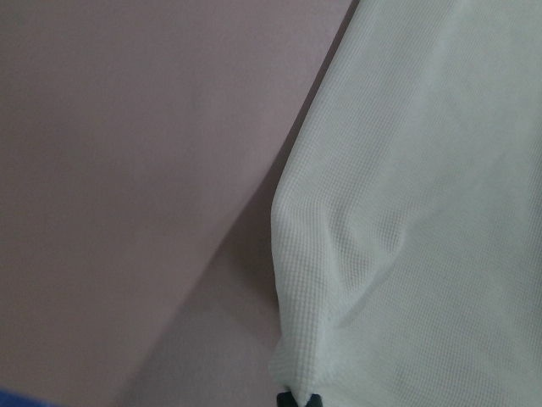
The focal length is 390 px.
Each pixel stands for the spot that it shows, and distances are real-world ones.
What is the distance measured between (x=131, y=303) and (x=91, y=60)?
0.369 ft

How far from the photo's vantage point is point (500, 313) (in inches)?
10.47

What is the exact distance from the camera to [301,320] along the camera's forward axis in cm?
16.9

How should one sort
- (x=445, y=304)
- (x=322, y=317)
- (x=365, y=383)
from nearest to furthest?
(x=322, y=317), (x=365, y=383), (x=445, y=304)

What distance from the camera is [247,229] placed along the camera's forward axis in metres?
0.206

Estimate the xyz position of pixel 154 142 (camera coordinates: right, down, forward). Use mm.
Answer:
(-56, -31, 189)

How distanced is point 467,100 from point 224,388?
23.4cm

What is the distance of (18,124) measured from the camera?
0.548ft

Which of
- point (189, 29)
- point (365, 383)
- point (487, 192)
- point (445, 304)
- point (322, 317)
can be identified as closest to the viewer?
point (322, 317)

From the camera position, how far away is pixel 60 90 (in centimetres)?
17.4

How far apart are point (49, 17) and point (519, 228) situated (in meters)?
0.312

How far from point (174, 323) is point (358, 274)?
0.321ft

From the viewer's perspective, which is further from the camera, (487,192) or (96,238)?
(487,192)

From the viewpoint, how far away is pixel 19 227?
16.7 cm

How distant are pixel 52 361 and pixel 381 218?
0.178 metres

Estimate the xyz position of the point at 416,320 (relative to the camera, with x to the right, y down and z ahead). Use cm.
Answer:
(8.6, 6.8, 23.5)

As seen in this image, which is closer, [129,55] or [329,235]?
[129,55]

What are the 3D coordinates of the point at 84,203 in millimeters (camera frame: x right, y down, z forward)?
(-84, -1, 177)

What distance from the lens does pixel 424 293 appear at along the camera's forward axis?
24.0cm

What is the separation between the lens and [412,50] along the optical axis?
0.247 m

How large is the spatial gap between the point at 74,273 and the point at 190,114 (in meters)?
0.091

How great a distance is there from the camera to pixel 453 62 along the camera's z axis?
0.852ft

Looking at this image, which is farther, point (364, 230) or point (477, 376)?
point (477, 376)
